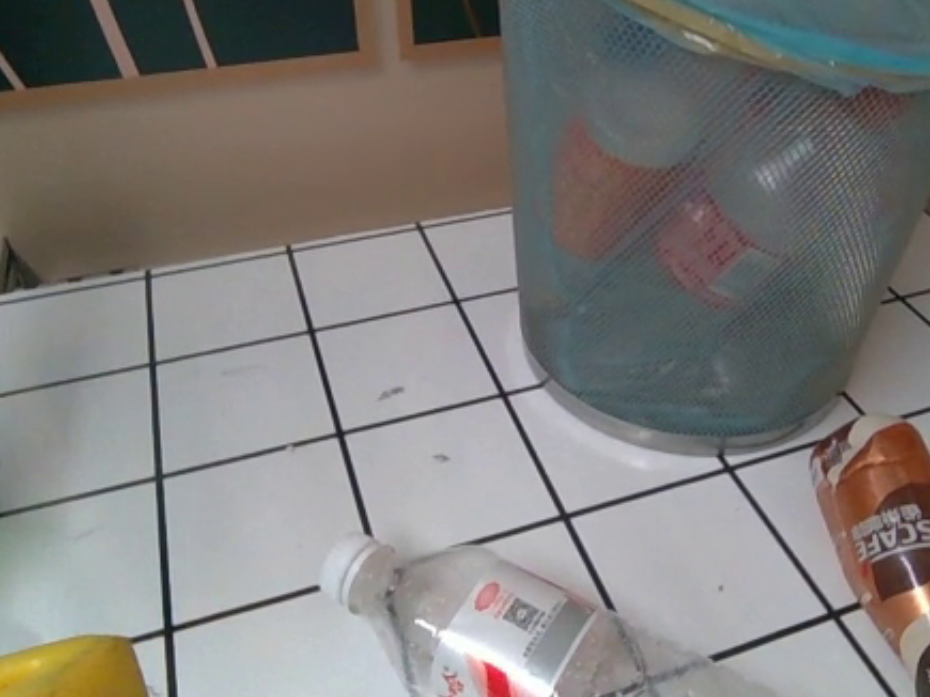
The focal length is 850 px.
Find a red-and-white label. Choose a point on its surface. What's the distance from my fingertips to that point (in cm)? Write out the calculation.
Where the fingertips would meet: at (554, 675), depth ≈ 9.3 cm
Red-and-white label: at (505, 648), depth ≈ 32.1 cm
Ahead = object depth - fingertip depth = 32.1 - 9.3 = 22.8 cm
Right of the fingertips ≈ -1.4 cm
Down from the fingertips ≈ 7.4 cm
Distance = √(ahead² + right² + down²) = √(22.8² + (-1.4)² + 7.4²) = 24.0 cm
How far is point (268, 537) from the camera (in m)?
0.434
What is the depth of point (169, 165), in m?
0.644
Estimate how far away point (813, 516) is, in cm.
45.3
